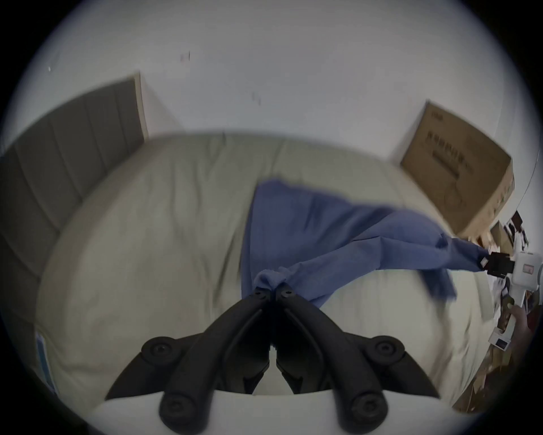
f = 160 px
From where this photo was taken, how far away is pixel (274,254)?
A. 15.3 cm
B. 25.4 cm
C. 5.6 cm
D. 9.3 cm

B.

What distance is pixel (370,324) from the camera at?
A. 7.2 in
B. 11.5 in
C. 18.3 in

A.

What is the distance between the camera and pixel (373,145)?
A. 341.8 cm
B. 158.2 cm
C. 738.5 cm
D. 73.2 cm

D.

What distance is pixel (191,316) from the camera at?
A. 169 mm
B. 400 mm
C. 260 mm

A.

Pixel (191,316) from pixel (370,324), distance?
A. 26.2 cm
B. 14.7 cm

A.

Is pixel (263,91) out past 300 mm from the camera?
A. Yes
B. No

A.

